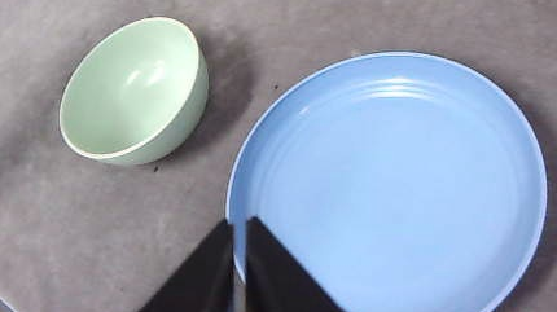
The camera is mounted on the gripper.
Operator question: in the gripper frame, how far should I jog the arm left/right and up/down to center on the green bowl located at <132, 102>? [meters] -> The alignment correction needed for the green bowl located at <132, 102> in the gripper's own frame is 0.097 meters to the left and 0.128 meters down.
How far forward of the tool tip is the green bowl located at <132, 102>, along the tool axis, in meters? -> 0.399 meters forward.
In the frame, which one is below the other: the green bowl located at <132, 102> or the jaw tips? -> The jaw tips appear below the green bowl located at <132, 102> in the frame.
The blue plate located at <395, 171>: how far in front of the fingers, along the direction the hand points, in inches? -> 9.3 inches forward.
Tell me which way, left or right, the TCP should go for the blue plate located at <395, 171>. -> Confirmed: right.
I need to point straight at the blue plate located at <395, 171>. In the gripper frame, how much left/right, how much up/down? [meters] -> The gripper should go 0.104 meters to the right and 0.112 meters down.
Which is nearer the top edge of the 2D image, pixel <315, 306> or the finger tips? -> The finger tips are nearer the top of the 2D image than pixel <315, 306>.
